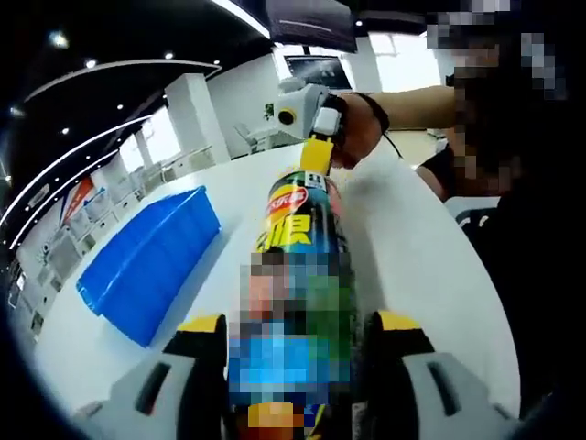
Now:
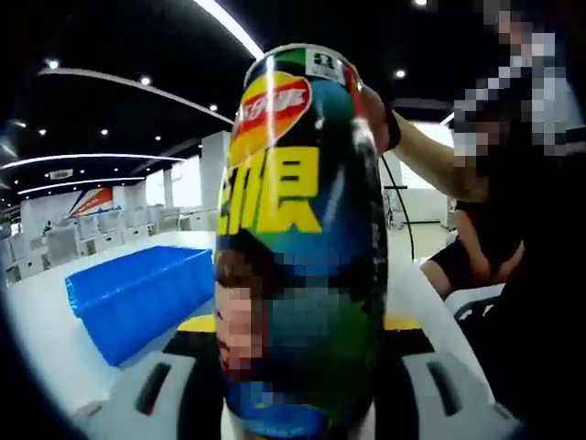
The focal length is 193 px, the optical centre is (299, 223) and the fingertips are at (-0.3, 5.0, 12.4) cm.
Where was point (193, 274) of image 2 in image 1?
[192, 217]
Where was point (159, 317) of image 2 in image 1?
[171, 273]
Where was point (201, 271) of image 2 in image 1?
[199, 211]
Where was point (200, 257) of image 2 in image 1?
[194, 197]
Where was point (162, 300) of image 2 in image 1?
[169, 254]
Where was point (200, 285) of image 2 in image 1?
[202, 227]
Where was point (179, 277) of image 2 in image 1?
[180, 224]
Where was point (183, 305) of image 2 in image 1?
[190, 252]
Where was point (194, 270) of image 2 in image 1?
[192, 212]
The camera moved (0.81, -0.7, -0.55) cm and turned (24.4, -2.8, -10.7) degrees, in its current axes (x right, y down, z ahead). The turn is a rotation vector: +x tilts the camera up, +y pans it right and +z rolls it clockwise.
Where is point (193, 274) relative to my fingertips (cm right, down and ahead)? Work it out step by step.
In image 1: (192, 217)
Lens distortion: too large to triangulate
Depth by eye ≈ 22.7 cm
Right of the camera ≈ -14.3 cm
Down from the camera ≈ 6.9 cm
From the fingertips = (right, down, depth) - fingertips = (-14.3, 6.9, 22.7) - (-0.3, 5.0, 12.4) = (-14.0, 1.9, 10.3) cm
Between the fingers? no
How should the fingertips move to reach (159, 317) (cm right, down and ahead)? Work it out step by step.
In image 1: (171, 273)
Lens distortion: too large to triangulate
Depth by eye ≈ 16.1 cm
Right of the camera ≈ -16.3 cm
Down from the camera ≈ 11.0 cm
From the fingertips = (right, down, depth) - fingertips = (-16.3, 11.0, 16.1) - (-0.3, 5.0, 12.4) = (-16.0, 6.0, 3.7) cm
Between the fingers? no
